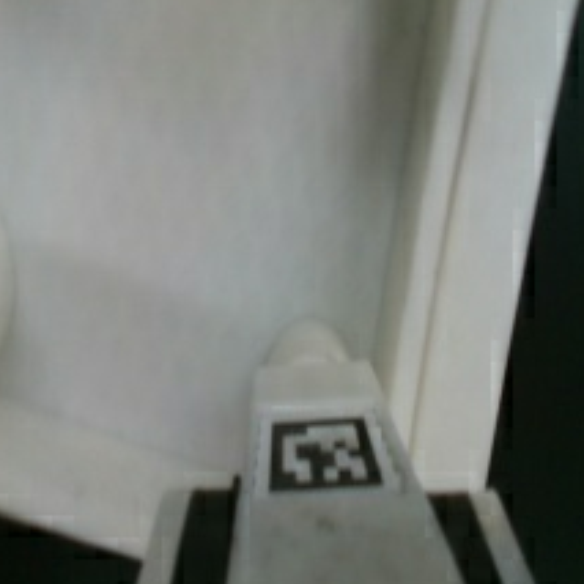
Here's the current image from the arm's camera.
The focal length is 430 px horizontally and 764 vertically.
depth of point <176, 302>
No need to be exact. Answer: 14 centimetres
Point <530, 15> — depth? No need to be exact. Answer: 11 centimetres
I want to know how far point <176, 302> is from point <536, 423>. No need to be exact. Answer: 12 centimetres
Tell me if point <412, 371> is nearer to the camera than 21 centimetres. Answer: yes
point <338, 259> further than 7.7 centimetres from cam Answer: yes
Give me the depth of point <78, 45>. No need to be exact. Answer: 14 centimetres
